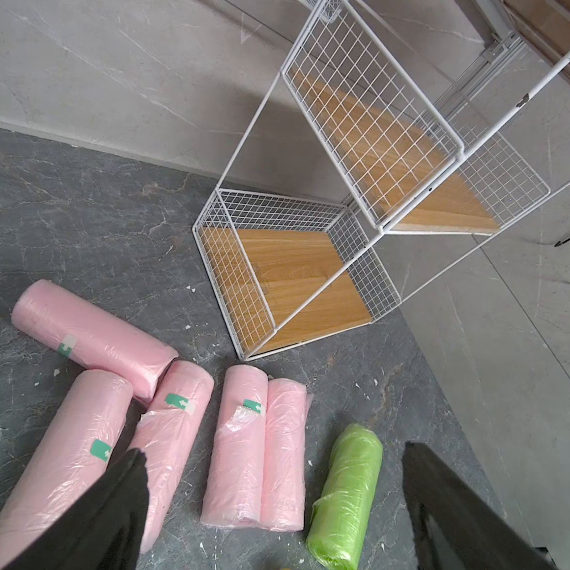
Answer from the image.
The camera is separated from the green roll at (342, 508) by 33 cm.
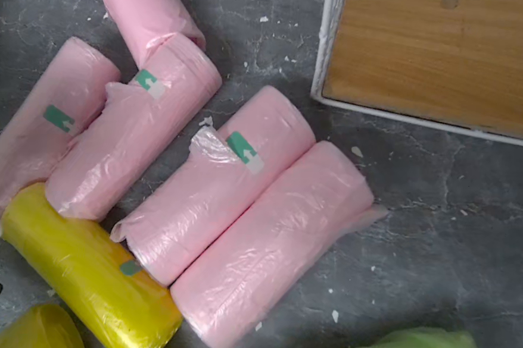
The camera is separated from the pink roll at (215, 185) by 24 cm.
